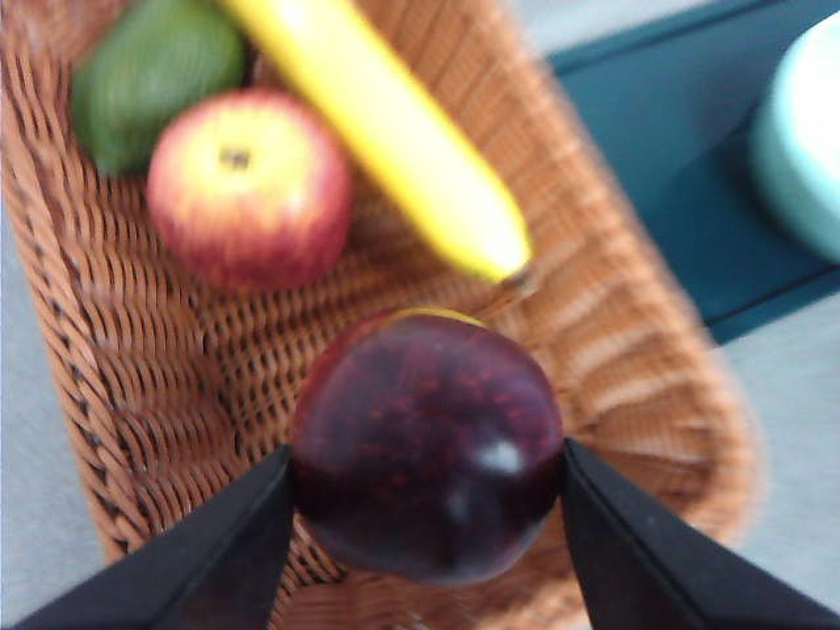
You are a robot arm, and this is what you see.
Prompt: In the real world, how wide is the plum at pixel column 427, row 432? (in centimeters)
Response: Approx. 5 centimeters.

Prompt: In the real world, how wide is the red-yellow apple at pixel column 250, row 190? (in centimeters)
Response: Approx. 7 centimeters.

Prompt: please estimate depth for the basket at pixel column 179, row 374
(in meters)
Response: Approx. 0.22 meters.

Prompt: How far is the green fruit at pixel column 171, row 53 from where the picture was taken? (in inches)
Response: Approx. 9 inches.

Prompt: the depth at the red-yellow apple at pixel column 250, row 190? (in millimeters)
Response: Approx. 190 millimeters.

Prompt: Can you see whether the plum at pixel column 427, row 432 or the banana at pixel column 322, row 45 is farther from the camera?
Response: The banana.

